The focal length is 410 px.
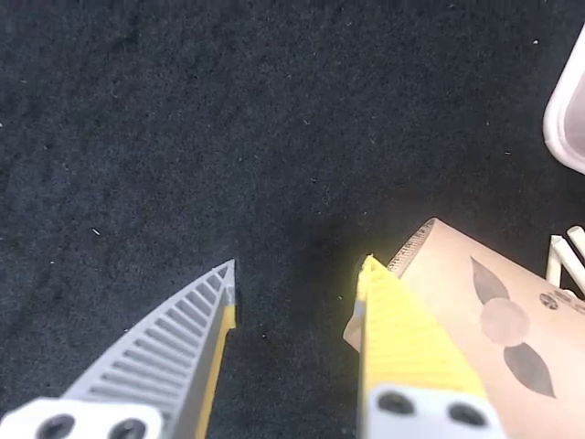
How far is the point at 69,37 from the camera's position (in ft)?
0.509

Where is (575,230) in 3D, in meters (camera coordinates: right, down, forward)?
(0.120, 0.007, 0.170)

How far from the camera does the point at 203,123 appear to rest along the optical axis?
6.35 inches

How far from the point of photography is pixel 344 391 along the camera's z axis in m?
0.175

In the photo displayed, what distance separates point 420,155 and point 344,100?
3.8 cm

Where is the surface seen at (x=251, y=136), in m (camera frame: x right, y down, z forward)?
(-0.012, -0.030, 0.163)

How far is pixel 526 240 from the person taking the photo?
0.566 ft

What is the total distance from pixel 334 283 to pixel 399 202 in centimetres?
4.3

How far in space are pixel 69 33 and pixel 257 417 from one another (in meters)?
0.168

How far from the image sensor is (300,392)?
0.571ft

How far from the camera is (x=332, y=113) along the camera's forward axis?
0.539 ft

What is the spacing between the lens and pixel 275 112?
163 mm

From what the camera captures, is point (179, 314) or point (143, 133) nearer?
point (179, 314)

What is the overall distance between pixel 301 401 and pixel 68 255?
0.111 meters

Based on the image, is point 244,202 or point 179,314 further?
point 244,202

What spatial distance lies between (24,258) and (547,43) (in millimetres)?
224

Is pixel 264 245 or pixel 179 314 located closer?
pixel 179 314

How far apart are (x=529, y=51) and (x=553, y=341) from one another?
4.63 inches

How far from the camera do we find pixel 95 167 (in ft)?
0.528

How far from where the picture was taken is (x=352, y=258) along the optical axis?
170mm

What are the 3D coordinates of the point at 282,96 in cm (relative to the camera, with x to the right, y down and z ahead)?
(0.0, -4.6, 16.2)
